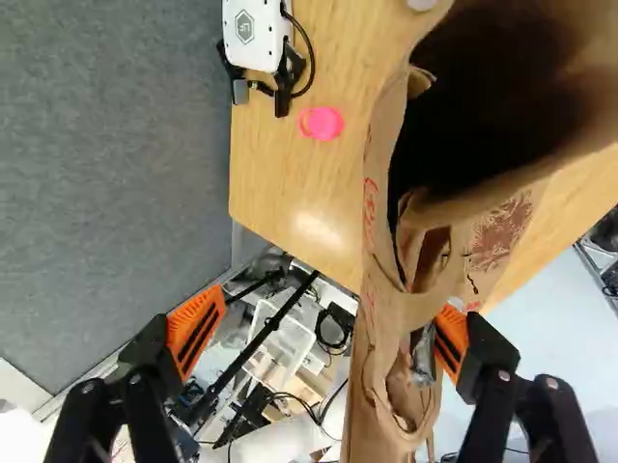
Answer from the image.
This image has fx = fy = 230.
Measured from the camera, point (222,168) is 55.1 centimeters away.
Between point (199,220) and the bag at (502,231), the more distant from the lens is point (199,220).
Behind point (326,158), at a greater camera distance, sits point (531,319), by 62.8 centimeters.
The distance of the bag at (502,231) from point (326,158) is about 28.0 centimeters.
